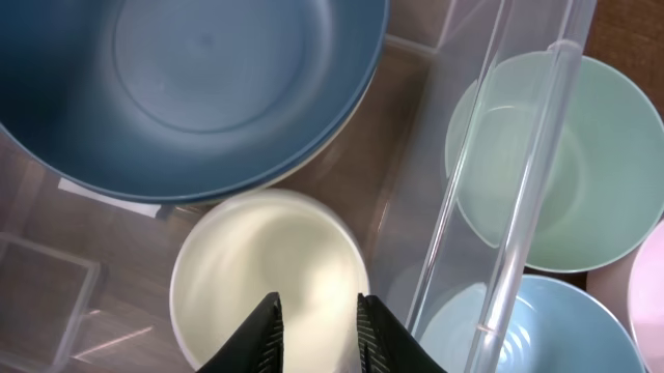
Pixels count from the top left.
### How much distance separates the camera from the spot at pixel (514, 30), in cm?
That's 12.2 centimeters.

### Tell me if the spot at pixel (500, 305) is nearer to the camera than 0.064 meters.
no

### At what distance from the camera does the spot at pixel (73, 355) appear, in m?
Roughly 0.211 meters.

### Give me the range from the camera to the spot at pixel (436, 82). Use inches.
Looks like 8.9 inches.

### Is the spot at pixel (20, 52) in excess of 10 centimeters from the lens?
yes

